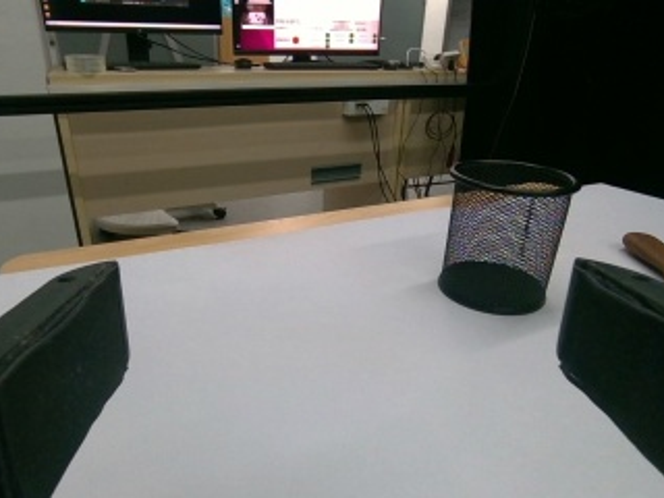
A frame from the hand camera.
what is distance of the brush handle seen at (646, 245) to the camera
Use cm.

From where the picture was taken, the brush handle seen at (646, 245) is about 42 cm away.

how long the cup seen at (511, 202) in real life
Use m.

The length of the cup seen at (511, 202) is about 0.12 m.

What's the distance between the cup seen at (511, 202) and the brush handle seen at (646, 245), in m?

A straight line from the cup seen at (511, 202) to the brush handle seen at (646, 245) would be 0.22 m long.

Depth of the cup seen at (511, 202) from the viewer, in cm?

From the lens, the cup seen at (511, 202) is about 30 cm away.

